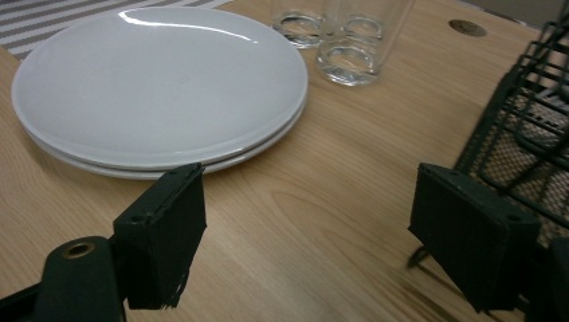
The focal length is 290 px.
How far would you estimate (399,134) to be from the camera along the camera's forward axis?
0.759 ft

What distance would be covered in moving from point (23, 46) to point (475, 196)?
34.9 cm

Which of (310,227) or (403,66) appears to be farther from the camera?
(403,66)

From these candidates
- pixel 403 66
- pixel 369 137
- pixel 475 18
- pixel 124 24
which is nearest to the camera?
pixel 369 137

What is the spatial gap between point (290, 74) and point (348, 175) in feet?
0.314

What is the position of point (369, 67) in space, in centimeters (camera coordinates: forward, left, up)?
(25.8, -7.6, 8.3)

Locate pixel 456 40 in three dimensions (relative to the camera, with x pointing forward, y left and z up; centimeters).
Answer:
(35.5, -21.3, 14.7)

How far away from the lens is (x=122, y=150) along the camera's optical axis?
17.6 centimetres

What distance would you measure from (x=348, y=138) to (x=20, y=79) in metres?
0.229

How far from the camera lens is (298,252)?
0.525 feet

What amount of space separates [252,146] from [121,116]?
10.1 cm

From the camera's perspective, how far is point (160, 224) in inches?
2.59

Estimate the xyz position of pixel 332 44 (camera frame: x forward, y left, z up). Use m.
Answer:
(0.250, -0.042, 0.100)

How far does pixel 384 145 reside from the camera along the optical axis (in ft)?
0.726

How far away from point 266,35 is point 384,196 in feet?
0.588

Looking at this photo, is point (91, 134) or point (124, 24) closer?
point (91, 134)

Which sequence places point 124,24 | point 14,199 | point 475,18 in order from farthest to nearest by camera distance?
point 475,18, point 124,24, point 14,199

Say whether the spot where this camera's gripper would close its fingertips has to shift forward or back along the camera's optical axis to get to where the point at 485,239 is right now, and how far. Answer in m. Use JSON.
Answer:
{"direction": "back", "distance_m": 0.045}

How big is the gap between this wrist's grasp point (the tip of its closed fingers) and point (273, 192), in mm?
74

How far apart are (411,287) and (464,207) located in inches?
3.90

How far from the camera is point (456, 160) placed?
0.719 feet

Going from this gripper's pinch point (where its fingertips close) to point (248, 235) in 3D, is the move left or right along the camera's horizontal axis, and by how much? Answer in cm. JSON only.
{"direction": "left", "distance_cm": 2.8}

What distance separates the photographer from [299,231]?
168 mm

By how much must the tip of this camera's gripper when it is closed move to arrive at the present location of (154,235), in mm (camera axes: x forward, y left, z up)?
(-49, 37, -10)

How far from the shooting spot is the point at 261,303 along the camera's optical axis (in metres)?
0.141

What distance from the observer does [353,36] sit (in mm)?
237
